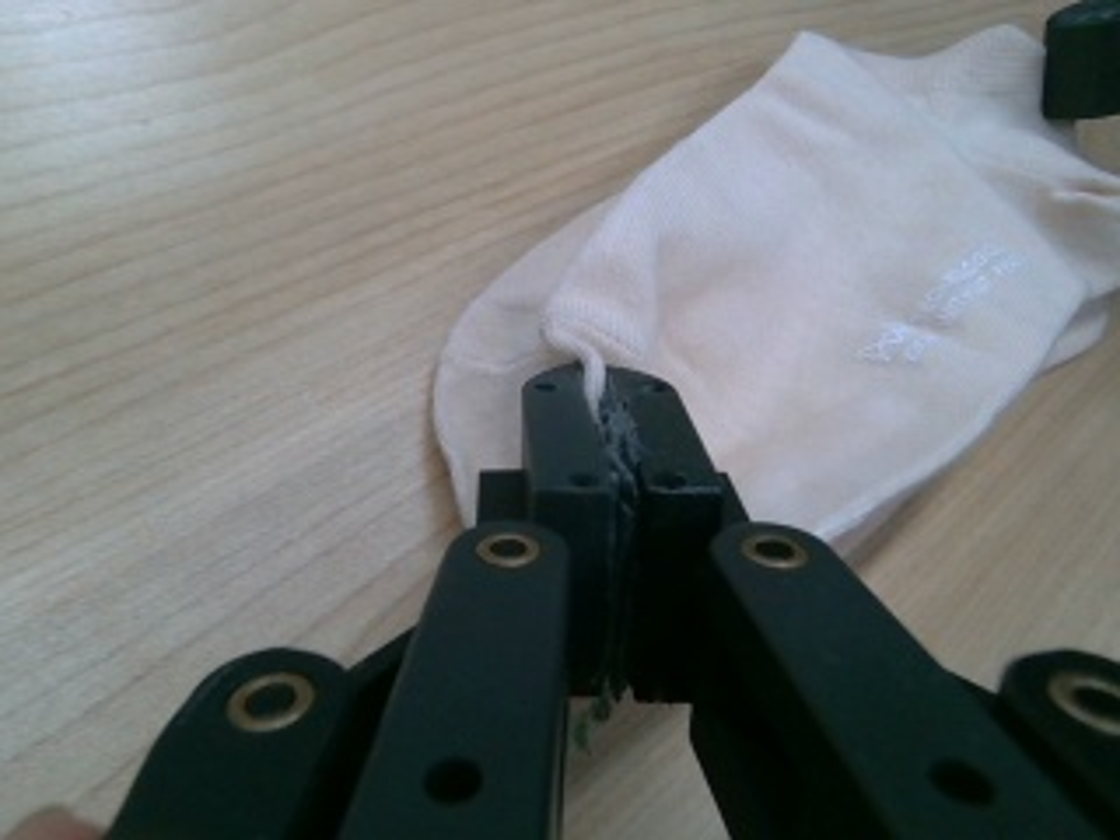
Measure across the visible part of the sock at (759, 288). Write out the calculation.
Actual span ≈ 7.3 cm
Edge pixels: (658, 162), (916, 485)
Span in pixels = sqrt((916 - 658)^2 + (485 - 162)^2) = 413 px
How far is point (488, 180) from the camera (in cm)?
15.2
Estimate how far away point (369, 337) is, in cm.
12.6
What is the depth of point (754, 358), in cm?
13.5
